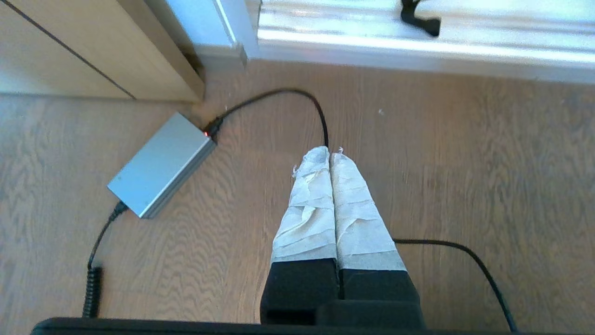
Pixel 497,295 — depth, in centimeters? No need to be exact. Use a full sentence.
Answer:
Measured from the camera, pixel 497,295 is 61 centimeters away.
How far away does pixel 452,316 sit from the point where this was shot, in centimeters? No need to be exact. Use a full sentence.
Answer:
From the viewpoint of this photo, pixel 452,316 is 61 centimeters away.
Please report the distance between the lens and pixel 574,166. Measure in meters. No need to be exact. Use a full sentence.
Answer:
Pixel 574,166 is at a depth of 0.66 meters.
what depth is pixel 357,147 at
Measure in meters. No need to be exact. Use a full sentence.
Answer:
The z-distance from the camera to pixel 357,147 is 0.69 meters.
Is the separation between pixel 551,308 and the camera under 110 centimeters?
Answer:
yes
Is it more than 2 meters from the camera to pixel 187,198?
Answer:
no
